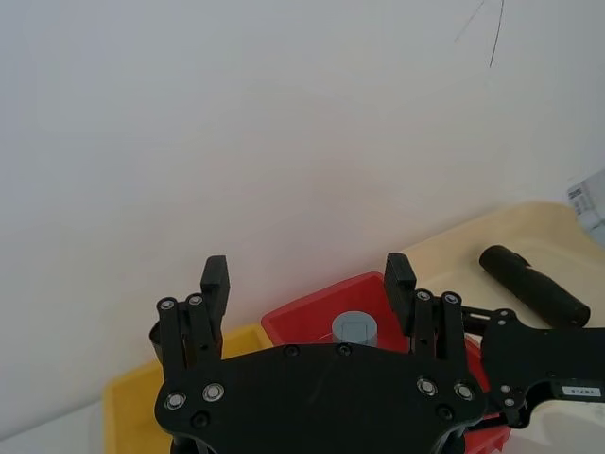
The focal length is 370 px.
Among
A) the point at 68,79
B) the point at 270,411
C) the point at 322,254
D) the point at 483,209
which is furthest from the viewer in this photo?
the point at 483,209

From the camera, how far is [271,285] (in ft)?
1.717

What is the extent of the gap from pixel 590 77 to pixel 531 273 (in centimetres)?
43.2

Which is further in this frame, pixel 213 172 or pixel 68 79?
pixel 213 172

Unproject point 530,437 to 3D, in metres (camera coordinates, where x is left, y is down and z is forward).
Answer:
(-0.245, 0.223, 0.394)

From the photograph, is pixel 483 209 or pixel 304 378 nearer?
pixel 304 378

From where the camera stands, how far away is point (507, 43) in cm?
57.4

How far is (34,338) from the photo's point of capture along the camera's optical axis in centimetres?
40.2

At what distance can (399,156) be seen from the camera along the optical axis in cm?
55.4

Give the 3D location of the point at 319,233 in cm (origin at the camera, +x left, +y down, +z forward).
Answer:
(-2.5, 0.6, 53.1)

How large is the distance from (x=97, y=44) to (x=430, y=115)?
43.8 cm

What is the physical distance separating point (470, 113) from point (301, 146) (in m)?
0.308

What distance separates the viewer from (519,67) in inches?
23.88

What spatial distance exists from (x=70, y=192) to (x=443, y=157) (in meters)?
0.521

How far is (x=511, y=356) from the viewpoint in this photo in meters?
0.251

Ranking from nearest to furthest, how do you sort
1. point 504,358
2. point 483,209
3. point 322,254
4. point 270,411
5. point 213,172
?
point 270,411, point 504,358, point 213,172, point 322,254, point 483,209

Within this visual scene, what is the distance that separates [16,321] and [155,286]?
14.0cm

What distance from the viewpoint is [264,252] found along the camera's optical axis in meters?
0.498

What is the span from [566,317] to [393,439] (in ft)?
1.735

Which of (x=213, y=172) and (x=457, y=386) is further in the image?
(x=213, y=172)

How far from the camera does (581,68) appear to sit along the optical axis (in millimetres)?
681

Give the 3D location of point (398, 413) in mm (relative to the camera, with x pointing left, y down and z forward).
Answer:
(-27, 51, 103)

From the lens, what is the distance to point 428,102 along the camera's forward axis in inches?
21.43
